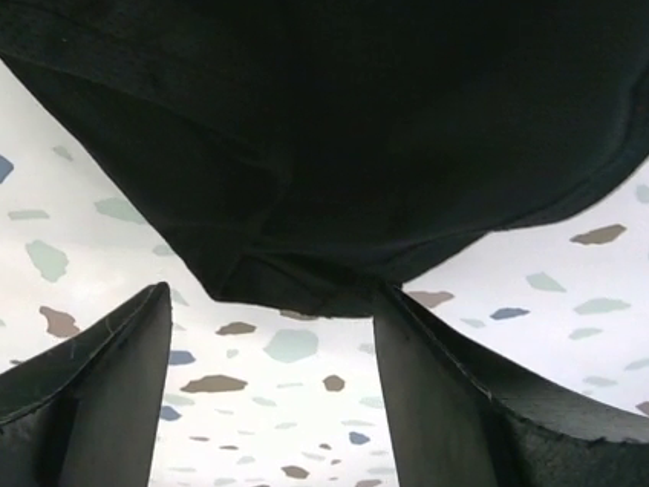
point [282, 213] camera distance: 5 inches
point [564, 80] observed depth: 4 inches
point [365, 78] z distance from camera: 4 inches
